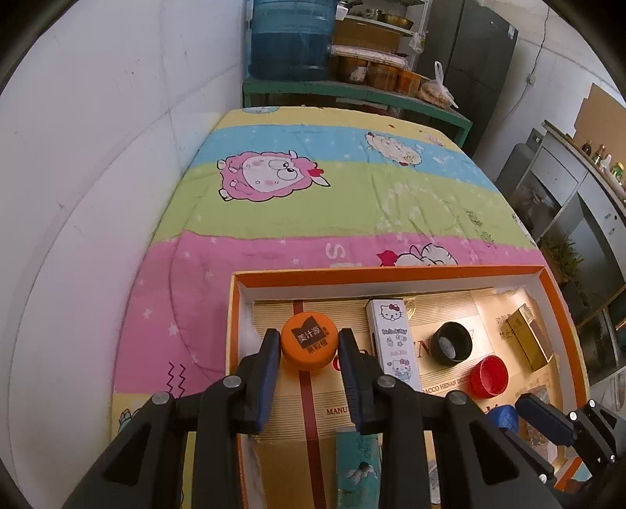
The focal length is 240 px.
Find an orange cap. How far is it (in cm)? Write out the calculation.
Location: (309, 338)
Edges: (309, 311), (309, 370)
Apparent size = 370 − 311 = 59 px
Actual size ≈ 3.1 cm
Depth = focal length × actual size / apparent size = 240 × 3.1 / 59 = 12.6 cm
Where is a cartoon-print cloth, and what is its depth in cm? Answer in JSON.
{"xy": [283, 188], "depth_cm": 22.9}
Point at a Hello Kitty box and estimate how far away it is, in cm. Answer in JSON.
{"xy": [387, 320], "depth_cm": 13.9}
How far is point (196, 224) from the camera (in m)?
0.191
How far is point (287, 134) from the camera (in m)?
0.311
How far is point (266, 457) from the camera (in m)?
0.098
